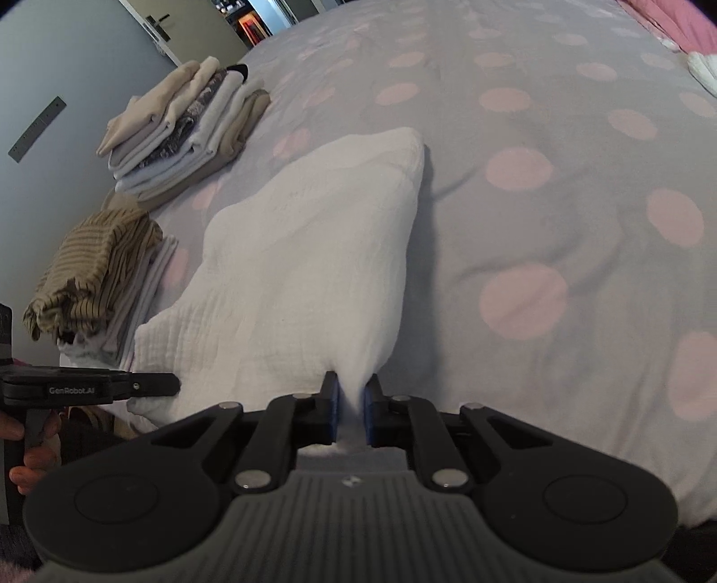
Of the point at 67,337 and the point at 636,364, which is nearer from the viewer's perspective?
the point at 636,364

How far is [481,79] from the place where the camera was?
397 millimetres

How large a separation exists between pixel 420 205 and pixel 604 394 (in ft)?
0.807

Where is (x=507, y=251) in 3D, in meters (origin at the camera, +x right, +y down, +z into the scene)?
(0.133, -0.043, 0.267)

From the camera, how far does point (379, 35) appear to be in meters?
0.647

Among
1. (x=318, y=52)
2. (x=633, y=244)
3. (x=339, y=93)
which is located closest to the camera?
(x=633, y=244)

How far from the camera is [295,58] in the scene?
0.798 meters

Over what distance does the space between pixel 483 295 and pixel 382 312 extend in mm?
142

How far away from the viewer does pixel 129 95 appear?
137.7cm

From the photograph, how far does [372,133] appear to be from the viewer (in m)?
0.426

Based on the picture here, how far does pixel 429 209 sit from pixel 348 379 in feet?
0.787

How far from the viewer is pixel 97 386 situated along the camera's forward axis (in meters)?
0.170

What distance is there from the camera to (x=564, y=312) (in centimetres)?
22.3

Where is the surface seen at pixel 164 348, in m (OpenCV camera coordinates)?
(-0.140, 0.034, 0.218)

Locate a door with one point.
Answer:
[196, 31]

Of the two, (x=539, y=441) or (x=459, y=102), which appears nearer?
(x=539, y=441)

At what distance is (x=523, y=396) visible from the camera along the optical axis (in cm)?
21.2

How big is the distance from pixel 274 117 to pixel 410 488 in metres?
0.692
